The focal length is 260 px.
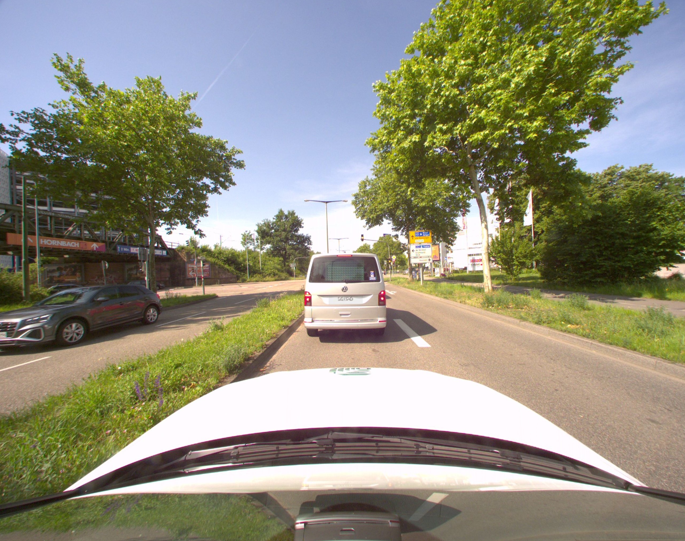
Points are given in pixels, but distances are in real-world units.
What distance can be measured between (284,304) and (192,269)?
145 ft

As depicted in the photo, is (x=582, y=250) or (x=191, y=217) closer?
(x=582, y=250)

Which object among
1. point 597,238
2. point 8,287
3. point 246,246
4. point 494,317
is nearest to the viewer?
point 494,317

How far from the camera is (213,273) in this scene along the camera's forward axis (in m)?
48.0

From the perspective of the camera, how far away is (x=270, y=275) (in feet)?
188

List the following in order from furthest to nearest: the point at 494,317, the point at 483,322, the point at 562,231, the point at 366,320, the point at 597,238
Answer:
the point at 562,231 → the point at 597,238 → the point at 494,317 → the point at 483,322 → the point at 366,320

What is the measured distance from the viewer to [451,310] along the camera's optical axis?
9710 mm

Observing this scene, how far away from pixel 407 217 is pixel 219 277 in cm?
3842

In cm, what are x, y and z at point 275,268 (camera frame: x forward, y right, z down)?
(6681, -1725, -42)

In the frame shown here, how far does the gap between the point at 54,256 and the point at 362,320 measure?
4688 centimetres

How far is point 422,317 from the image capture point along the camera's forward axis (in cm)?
826

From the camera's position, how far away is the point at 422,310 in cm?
995

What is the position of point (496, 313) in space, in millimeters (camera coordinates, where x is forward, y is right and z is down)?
(8006, 4814, 1336)

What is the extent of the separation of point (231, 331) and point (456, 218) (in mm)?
24492

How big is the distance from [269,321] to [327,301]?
86.8 inches

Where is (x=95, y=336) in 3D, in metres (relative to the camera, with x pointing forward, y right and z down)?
(7.36, -6.91, 1.81)

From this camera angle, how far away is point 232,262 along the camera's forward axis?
53019mm

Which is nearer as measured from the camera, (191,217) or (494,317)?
(494,317)

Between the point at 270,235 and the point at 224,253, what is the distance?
2883 centimetres

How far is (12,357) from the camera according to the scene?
585 cm

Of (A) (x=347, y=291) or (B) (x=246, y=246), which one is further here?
(B) (x=246, y=246)

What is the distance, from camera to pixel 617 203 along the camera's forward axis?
13.8m

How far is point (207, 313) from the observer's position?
1132 cm
